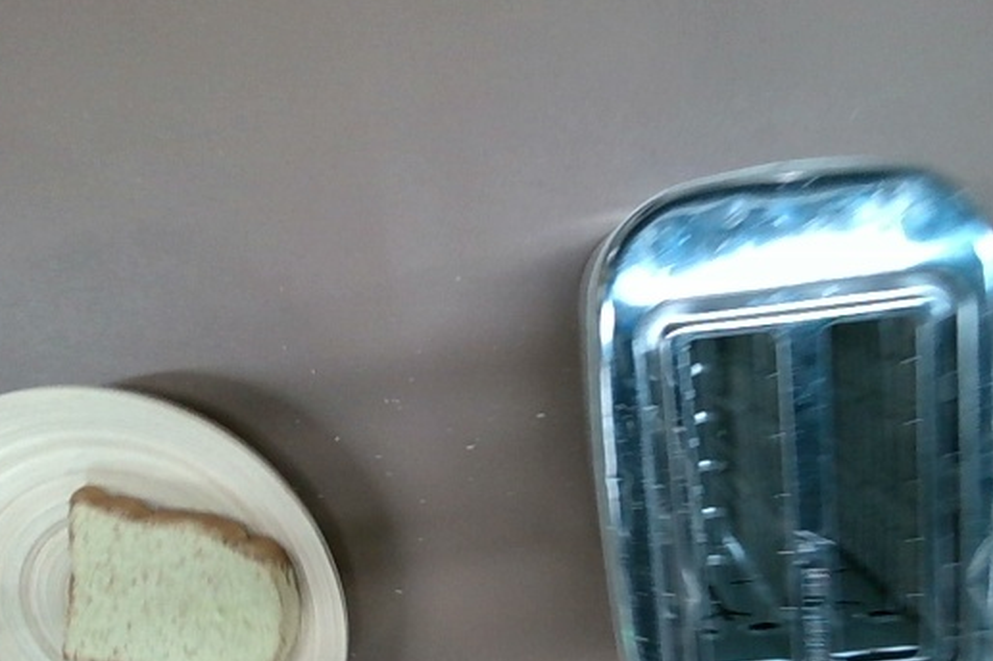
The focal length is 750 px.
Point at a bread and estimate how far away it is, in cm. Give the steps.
Position in the image: (185, 594)
Edges: (72, 572), (297, 609)
Size in pixels = √((297 − 72)² + (609 − 572)²) = 228 px
Physical size ≈ 14.9 cm
Depth = focal length × physical size ÷ size in pixels = 750 × 14.9 ÷ 228 = 49.0 cm
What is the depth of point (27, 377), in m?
0.475
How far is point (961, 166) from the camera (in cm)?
42.6
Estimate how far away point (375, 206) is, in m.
0.441
